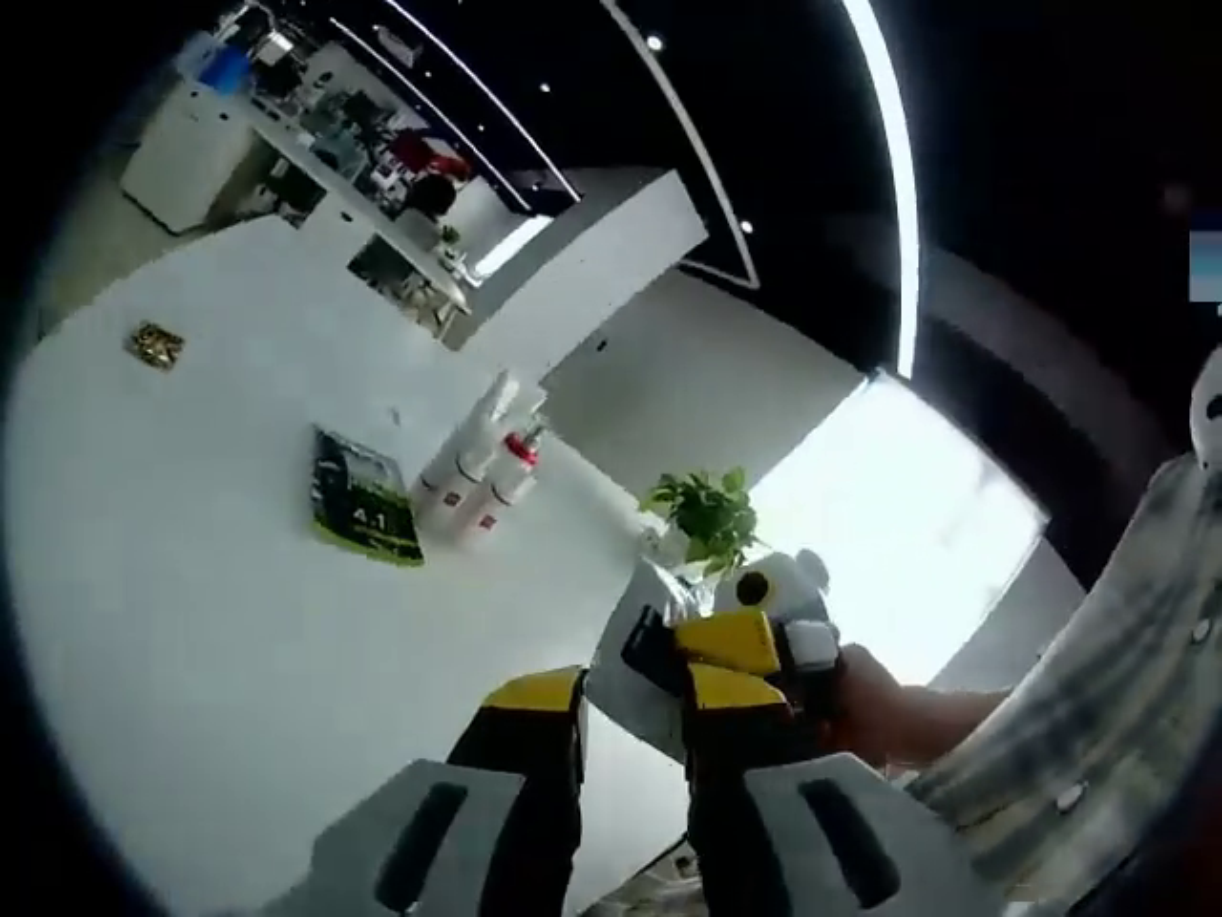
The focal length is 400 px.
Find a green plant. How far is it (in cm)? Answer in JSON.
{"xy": [709, 512], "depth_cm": 114.7}
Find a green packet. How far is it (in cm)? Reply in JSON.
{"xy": [365, 499], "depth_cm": 31.7}
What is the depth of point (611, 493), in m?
1.472
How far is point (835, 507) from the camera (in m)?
2.354
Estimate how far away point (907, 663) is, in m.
1.785
